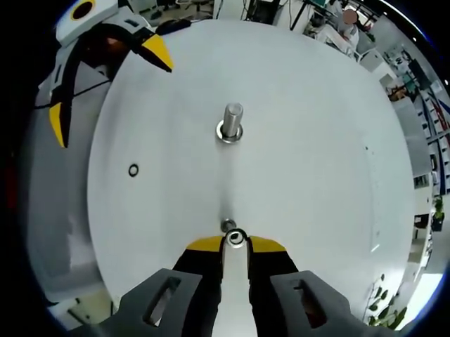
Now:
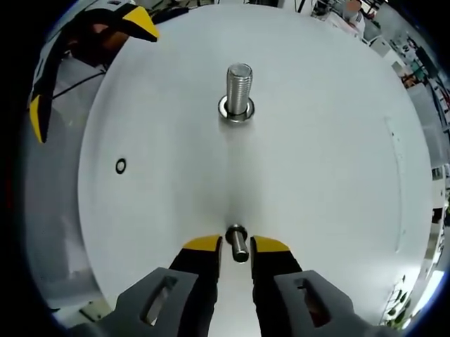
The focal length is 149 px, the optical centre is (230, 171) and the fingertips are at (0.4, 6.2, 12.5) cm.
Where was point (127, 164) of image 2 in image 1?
[139, 169]
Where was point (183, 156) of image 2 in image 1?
[186, 166]
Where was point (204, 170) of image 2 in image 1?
[204, 179]
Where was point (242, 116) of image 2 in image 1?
[233, 138]
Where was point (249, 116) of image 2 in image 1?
[238, 137]
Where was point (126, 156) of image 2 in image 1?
[138, 162]
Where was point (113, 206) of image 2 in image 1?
[125, 204]
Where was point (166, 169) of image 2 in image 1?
[173, 176]
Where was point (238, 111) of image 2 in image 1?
[231, 134]
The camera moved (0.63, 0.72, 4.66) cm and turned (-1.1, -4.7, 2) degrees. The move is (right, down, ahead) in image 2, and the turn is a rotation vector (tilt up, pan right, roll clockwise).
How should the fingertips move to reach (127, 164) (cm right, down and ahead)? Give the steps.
Match in image 1: (139, 169)
Lens distortion: too large to triangulate
Depth ≈ 14.3 cm
Right of the camera ≈ -12.0 cm
Down from the camera ≈ -0.9 cm
From the fingertips = (right, down, depth) − fingertips = (-12.0, -0.9, 14.3) − (0.4, 6.2, 12.5) = (-12.4, -7.1, 1.8) cm
Is that point where the fingertips would close? no
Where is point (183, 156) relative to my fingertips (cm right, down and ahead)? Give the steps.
Match in image 1: (186, 166)
Lens distortion: small
Without the rotation = (186, 166) rotated by (1.1, 4.7, -2) degrees = (199, 165)
Parallax in x = 199 − 183 = 16 px
Pixels from centre = 199 − 230 = -31 px
Depth = (focal length × move right − pixels from centre × move ahead) ÷ parallax = (149 × 0.63 − (-31) × 4.66) ÷ 16 = (93.87 − (-144.46)) ÷ 16 = 238.33 ÷ 16 = 14.9 cm
Right of the camera ≈ -4.9 cm
Down from the camera ≈ -1.6 cm
From the fingertips = (right, down, depth) − fingertips = (-4.9, -1.6, 14.9) − (0.4, 6.2, 12.5) = (-5.3, -7.8, 2.4) cm
Is that point where the fingertips would close? no
